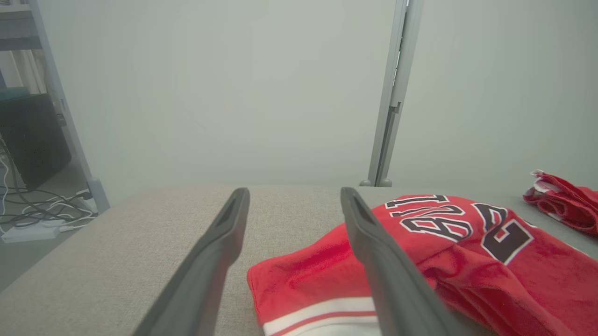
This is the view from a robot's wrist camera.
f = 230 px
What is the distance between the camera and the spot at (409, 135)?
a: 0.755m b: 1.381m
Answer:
a
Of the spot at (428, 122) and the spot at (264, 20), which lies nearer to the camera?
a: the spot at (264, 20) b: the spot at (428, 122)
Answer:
a
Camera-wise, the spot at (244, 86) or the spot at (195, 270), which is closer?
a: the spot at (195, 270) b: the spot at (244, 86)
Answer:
a
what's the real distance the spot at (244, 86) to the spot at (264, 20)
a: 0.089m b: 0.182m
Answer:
b
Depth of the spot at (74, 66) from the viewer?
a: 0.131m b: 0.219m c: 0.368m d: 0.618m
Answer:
d
